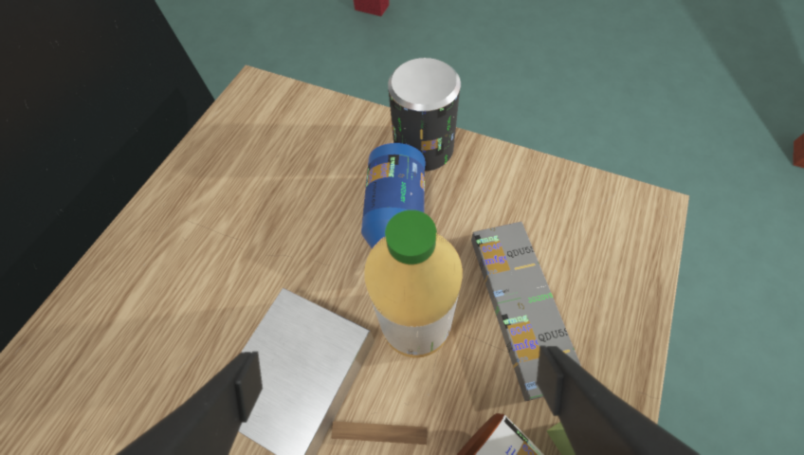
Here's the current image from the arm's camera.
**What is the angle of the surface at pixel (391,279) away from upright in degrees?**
29 deg

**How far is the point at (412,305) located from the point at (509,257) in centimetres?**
18 cm

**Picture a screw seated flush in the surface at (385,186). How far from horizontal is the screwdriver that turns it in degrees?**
77 deg

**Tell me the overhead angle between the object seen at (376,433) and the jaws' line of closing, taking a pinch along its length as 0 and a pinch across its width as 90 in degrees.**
4 deg

